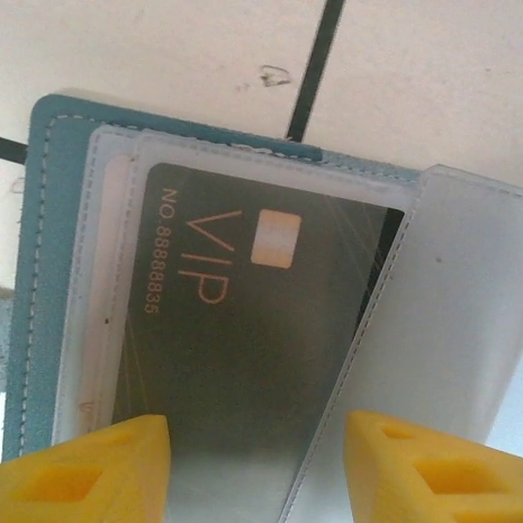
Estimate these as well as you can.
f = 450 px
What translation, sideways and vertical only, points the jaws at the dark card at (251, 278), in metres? left: 0.001, then up: 0.031
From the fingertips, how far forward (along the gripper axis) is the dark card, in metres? 0.013
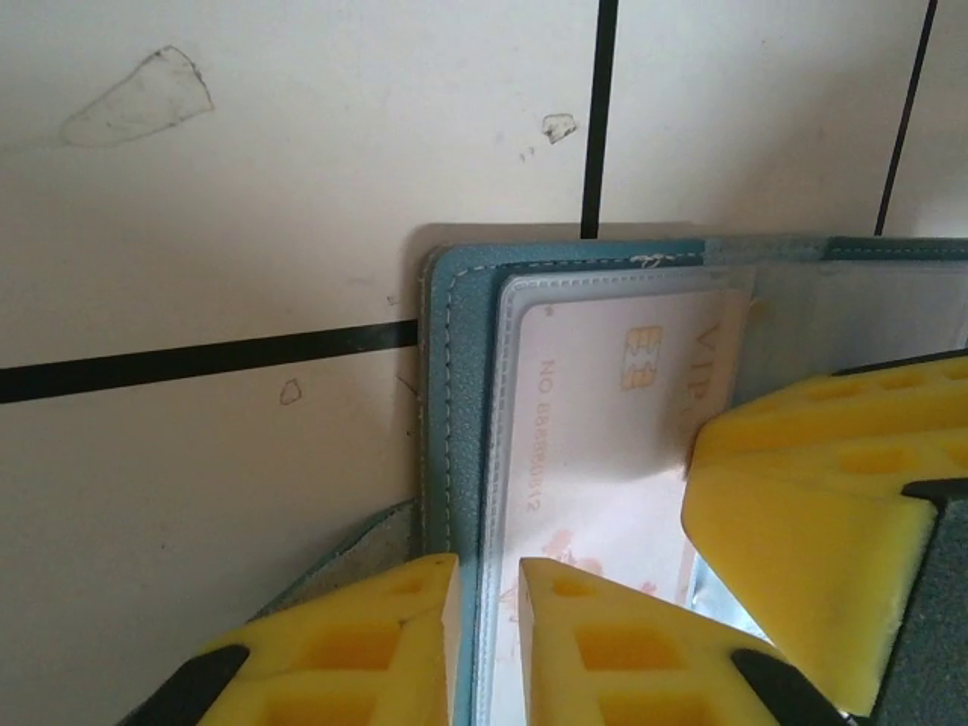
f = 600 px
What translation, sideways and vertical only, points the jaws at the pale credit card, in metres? right: 0.023, then up: 0.023
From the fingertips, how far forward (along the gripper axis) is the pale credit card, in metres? 0.026
